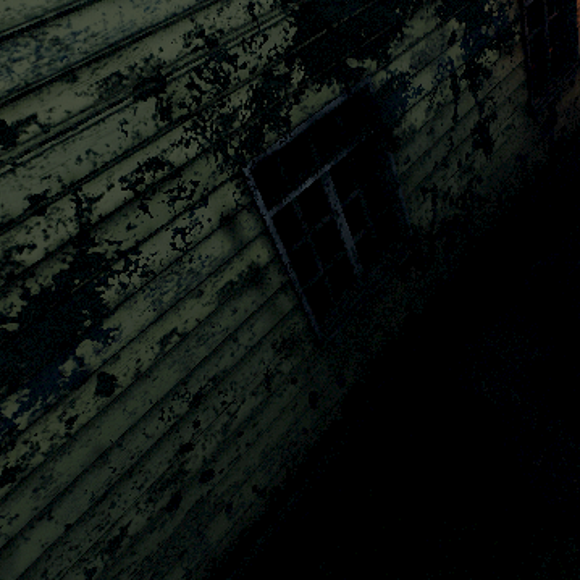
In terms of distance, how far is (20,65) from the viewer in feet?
7.85

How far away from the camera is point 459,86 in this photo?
4.82m

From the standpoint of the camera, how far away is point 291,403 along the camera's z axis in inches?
156

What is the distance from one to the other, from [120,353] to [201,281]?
2.08 ft

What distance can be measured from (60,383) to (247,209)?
1.51m

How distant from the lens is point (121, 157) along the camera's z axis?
109 inches

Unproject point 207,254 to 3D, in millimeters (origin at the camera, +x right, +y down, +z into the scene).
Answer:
(-499, -210, 3217)

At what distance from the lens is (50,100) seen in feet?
8.22

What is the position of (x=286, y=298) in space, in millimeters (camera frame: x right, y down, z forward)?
(-16, 67, 3737)

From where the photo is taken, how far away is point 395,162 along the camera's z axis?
435 centimetres

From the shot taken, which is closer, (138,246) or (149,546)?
(138,246)

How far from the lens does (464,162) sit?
510 centimetres

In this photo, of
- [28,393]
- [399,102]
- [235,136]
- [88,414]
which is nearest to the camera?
[28,393]

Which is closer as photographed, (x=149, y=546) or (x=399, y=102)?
(x=149, y=546)

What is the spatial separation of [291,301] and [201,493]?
4.80ft

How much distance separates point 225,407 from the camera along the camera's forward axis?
138 inches

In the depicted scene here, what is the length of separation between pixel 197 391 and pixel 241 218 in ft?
3.75

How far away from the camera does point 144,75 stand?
279cm

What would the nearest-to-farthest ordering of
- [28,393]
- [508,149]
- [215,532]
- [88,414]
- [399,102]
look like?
[28,393] < [88,414] < [215,532] < [399,102] < [508,149]

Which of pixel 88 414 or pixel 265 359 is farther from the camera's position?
pixel 265 359

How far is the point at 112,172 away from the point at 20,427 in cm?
136

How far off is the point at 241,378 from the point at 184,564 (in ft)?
4.33

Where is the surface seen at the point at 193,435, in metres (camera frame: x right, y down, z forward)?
(-0.62, 0.95, 3.35)
